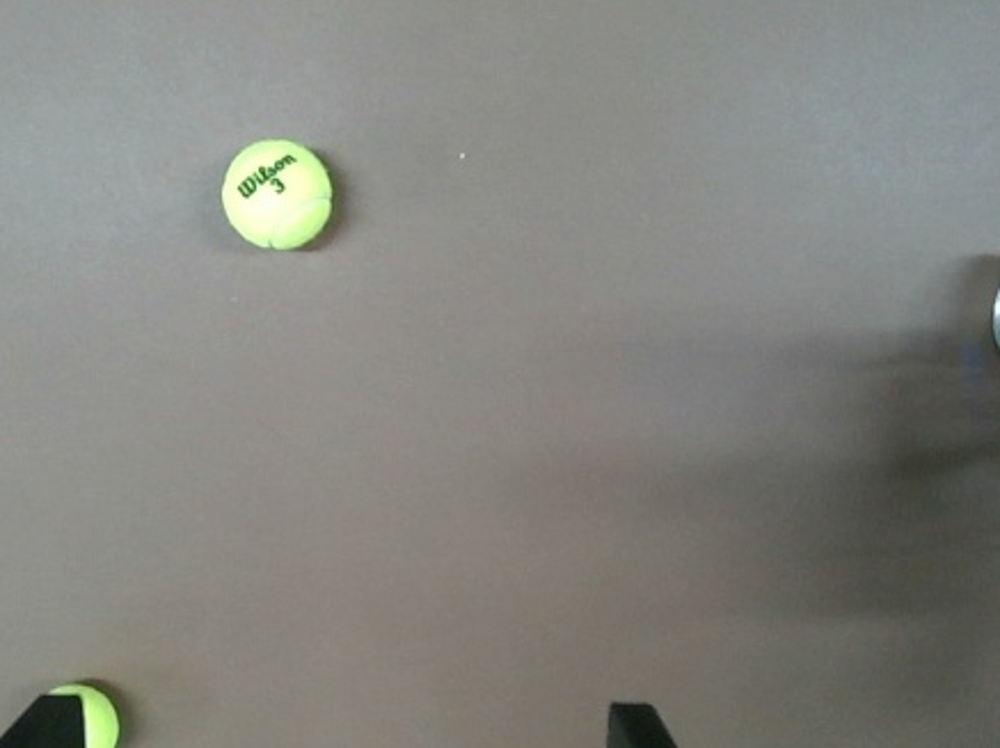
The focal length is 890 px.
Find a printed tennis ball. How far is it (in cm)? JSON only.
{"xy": [275, 184], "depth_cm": 54.7}
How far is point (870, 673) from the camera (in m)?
0.656
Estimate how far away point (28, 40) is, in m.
0.592
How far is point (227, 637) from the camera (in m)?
0.671
